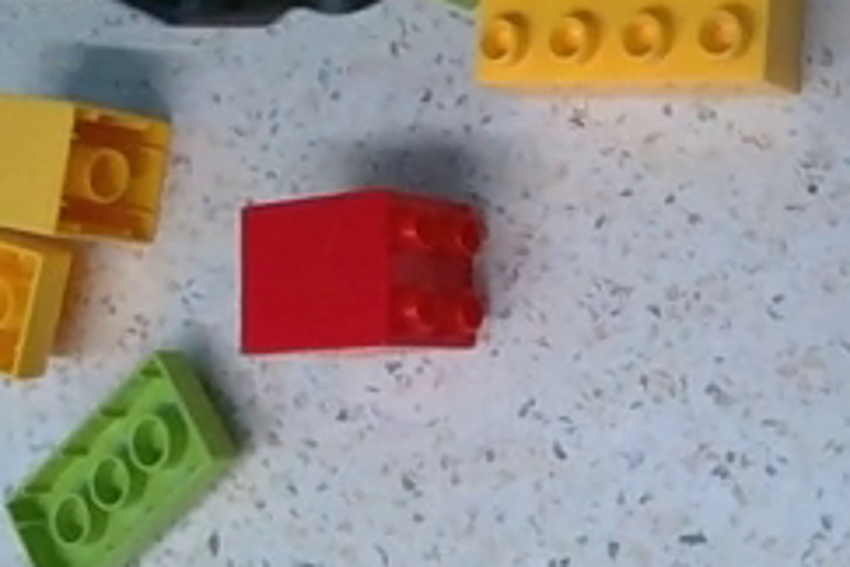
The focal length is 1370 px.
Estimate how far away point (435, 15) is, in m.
0.310
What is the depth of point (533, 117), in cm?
29.5
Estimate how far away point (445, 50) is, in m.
0.308
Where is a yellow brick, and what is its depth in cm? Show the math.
Position in the image: (631, 5)
Endpoints: (480, 1), (802, 1)
Apparent span = 802 - 480 = 322 px
Actual span ≈ 6.6 cm
Distance = focal length × actual span / apparent span = 1370 × 6.6 / 322 = 28.1 cm
